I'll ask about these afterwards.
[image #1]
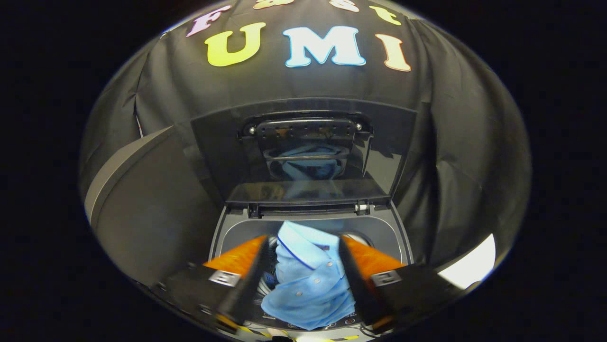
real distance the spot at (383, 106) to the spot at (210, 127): 10 in.
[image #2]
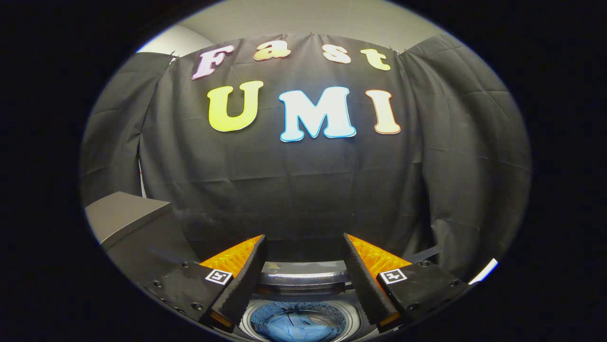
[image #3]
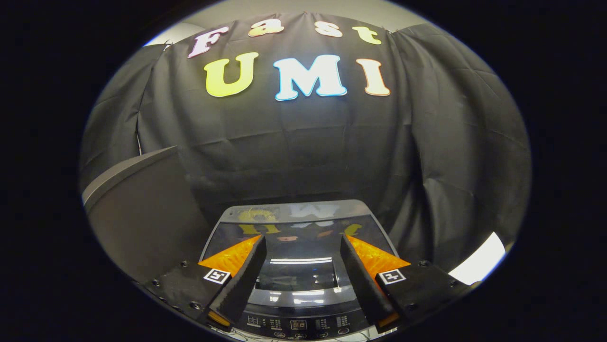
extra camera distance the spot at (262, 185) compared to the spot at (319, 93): 5 in.
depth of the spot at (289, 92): 20 in.
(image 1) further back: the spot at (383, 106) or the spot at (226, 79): The spot at (226, 79).
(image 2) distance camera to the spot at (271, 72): 21 in.
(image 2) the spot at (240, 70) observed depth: 21 in.
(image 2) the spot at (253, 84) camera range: 22 in.
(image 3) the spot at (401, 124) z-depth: 22 in.
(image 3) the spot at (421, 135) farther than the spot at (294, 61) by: 4 in.
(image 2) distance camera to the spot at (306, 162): 23 in.
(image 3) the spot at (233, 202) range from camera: 25 in.
